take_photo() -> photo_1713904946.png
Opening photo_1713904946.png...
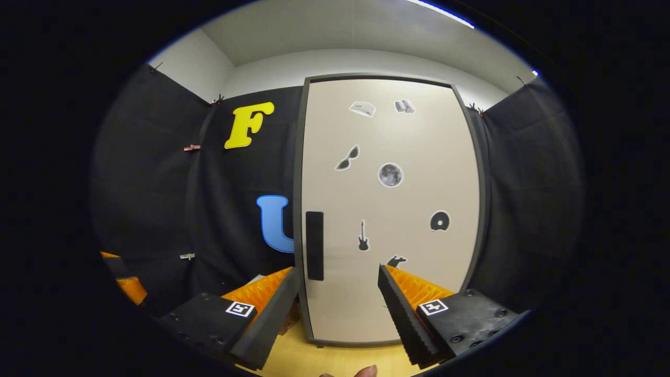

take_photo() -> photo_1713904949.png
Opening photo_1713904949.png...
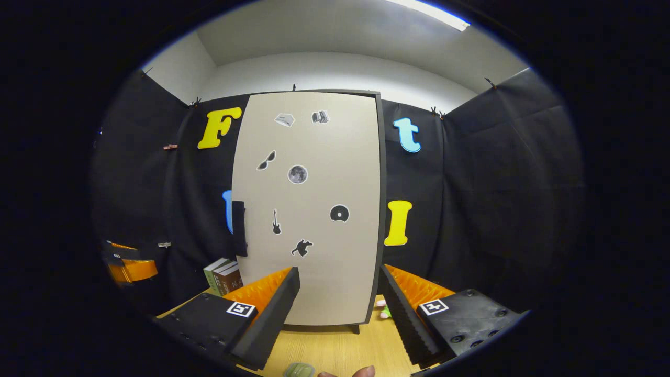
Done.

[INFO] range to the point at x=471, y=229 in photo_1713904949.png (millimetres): 747
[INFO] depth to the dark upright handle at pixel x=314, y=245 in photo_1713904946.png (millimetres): 294
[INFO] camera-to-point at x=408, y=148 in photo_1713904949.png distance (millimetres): 971
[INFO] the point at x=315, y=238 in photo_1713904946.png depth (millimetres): 296
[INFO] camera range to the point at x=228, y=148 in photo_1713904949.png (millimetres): 674
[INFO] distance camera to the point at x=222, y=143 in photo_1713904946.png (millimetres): 751
